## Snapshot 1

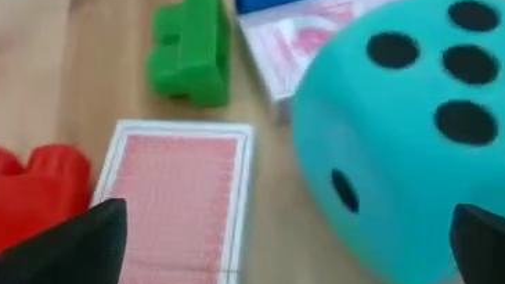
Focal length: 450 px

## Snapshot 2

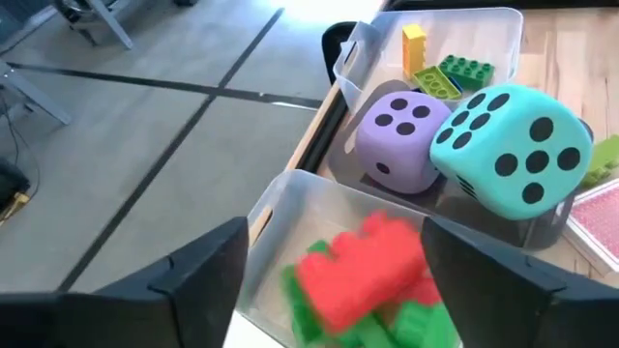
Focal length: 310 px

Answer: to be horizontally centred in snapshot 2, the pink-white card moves left.
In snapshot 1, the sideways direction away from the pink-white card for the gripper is right.
